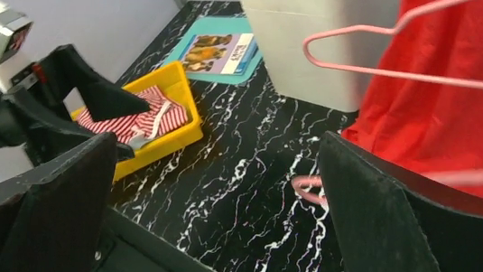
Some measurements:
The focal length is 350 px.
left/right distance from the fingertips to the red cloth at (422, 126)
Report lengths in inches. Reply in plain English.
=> 11.1 inches right, roughly.
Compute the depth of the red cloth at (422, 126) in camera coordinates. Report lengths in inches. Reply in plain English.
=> The red cloth at (422, 126) sits about 18.9 inches away.
